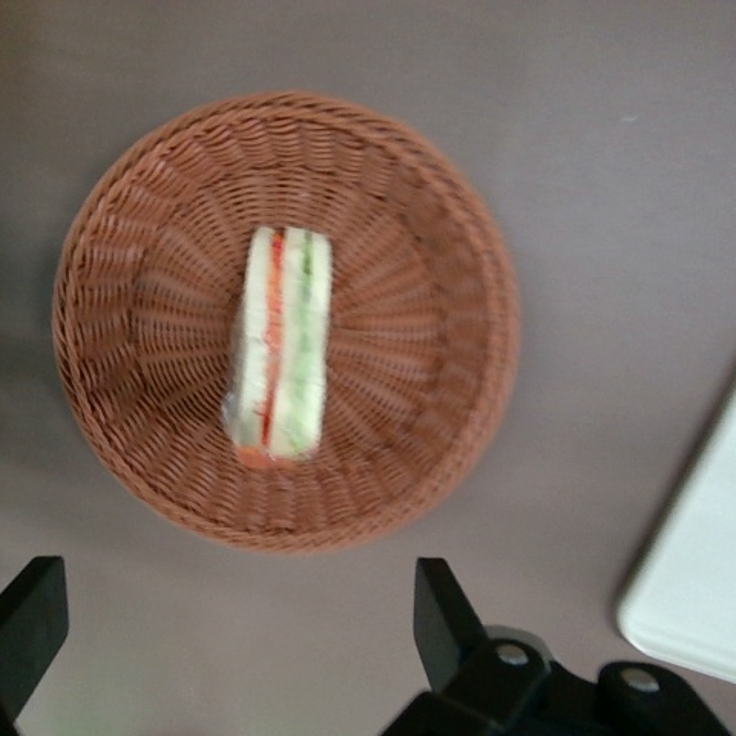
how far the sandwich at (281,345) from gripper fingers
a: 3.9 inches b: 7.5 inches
b

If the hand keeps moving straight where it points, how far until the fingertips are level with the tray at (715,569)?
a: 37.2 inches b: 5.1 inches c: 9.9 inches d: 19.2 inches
c

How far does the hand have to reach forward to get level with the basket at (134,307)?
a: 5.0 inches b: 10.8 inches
b

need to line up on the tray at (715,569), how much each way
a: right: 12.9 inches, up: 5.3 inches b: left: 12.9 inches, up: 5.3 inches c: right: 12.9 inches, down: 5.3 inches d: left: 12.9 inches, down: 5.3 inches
c

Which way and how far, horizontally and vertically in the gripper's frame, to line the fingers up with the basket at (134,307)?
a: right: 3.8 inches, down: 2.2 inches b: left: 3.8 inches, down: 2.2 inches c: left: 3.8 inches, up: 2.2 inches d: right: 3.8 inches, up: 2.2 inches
c

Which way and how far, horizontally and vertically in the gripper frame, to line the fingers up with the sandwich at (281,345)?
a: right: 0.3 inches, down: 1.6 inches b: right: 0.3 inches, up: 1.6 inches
b

